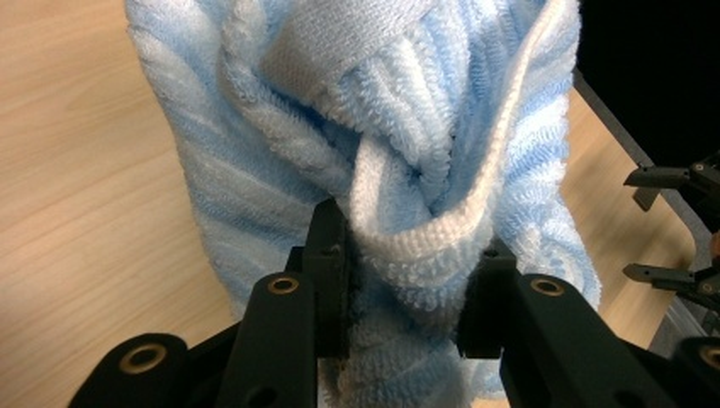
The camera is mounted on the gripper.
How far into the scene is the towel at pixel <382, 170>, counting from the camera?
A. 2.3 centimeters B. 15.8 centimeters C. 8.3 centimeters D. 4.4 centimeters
C
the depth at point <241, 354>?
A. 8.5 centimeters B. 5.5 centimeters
B
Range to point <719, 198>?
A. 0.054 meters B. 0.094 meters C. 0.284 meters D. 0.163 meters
C
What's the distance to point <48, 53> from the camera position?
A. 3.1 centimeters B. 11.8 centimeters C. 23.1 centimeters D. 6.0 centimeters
C
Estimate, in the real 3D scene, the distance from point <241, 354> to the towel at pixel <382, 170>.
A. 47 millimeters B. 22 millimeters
A
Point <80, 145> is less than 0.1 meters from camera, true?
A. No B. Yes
A
